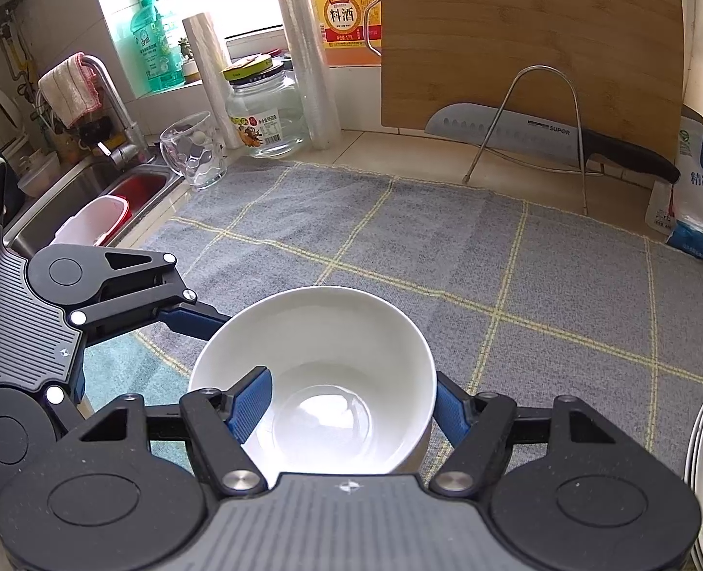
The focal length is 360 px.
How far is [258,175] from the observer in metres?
0.470

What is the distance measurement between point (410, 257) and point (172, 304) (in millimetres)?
219

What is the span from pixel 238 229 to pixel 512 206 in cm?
30.7

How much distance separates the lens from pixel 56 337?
0.108m

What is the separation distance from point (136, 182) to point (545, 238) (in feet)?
2.314

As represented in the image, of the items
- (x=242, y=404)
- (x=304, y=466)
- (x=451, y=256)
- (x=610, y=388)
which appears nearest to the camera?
(x=242, y=404)

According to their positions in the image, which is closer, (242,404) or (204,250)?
(242,404)

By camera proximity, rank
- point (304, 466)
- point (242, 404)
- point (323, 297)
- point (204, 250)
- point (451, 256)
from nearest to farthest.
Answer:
point (242, 404)
point (304, 466)
point (323, 297)
point (451, 256)
point (204, 250)

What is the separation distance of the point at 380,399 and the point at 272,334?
0.059m

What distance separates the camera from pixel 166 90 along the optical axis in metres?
0.645

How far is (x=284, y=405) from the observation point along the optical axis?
0.165 m

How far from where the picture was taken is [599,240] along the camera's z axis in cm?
30.4

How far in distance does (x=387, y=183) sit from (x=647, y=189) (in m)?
0.358

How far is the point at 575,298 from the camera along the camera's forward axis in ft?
0.875

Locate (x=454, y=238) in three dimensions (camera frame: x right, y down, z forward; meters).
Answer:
(0.099, -0.045, 0.336)

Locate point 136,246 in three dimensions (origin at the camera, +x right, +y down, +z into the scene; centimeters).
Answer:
(-29.2, -5.5, 42.8)

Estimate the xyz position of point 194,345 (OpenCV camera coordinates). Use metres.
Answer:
(-0.139, 0.053, 0.297)

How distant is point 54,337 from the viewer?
107 millimetres

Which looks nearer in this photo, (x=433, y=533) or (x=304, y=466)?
(x=433, y=533)

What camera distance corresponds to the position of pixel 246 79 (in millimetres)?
419

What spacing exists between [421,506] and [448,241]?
1.008 ft

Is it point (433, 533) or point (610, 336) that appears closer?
point (433, 533)

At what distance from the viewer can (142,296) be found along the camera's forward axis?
15.2 centimetres
